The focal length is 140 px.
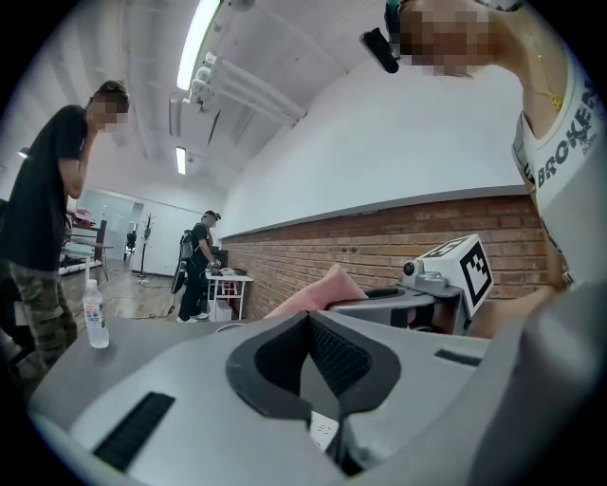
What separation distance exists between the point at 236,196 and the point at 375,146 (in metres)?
3.164

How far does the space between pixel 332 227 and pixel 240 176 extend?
327.6cm

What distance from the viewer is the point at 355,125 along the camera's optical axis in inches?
33.33

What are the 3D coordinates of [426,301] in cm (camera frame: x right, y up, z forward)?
(11.2, -5.5, 10.2)

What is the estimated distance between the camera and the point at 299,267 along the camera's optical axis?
4.083 feet

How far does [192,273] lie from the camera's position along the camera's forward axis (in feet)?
5.390

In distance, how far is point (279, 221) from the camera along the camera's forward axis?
137.0 cm

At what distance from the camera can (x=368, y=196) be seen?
0.706 meters

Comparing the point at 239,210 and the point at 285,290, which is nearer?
the point at 285,290

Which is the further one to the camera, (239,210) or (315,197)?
(239,210)

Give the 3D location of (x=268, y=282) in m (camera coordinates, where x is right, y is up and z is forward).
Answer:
(-0.405, -0.482, 1.598)

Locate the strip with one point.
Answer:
(322, 434)

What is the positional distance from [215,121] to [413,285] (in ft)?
9.544

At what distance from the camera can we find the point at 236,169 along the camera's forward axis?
3.281 meters

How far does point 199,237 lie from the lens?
1.635 metres

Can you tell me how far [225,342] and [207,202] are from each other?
16.560 feet

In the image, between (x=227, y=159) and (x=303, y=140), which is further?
(x=227, y=159)

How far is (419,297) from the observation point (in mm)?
112
